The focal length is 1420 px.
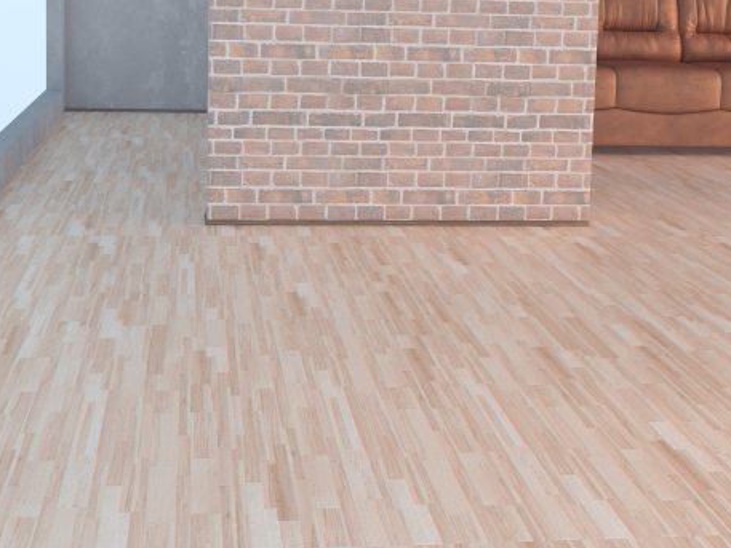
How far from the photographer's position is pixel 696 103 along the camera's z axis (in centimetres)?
719

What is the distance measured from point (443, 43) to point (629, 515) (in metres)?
2.82

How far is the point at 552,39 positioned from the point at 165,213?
1.57 meters

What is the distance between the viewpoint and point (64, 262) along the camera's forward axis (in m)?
4.45

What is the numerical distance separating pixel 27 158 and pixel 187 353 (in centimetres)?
337

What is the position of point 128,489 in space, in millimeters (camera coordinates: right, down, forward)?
(-427, 387, 2624)

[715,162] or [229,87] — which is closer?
[229,87]

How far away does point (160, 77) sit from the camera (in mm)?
8570

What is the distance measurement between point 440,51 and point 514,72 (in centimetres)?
28

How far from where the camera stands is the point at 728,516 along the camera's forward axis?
2557 millimetres

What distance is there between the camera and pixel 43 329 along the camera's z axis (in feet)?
12.1

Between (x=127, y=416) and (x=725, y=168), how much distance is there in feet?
14.9

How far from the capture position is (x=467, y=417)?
3.06m

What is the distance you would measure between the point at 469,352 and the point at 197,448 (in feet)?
3.08

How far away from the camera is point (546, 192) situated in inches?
206

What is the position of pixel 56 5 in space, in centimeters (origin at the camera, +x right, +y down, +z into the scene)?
(-182, -159, 832)

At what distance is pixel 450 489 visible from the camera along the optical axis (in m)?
2.66

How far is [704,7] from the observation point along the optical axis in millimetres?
7822

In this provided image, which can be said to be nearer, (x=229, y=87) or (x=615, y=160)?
(x=229, y=87)

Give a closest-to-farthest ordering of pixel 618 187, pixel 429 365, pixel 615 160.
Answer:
pixel 429 365, pixel 618 187, pixel 615 160

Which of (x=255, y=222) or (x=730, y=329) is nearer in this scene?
(x=730, y=329)

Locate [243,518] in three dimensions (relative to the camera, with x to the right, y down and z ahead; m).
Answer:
(-0.21, 0.42, 2.51)

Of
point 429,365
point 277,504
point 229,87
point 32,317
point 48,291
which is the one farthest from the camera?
point 229,87
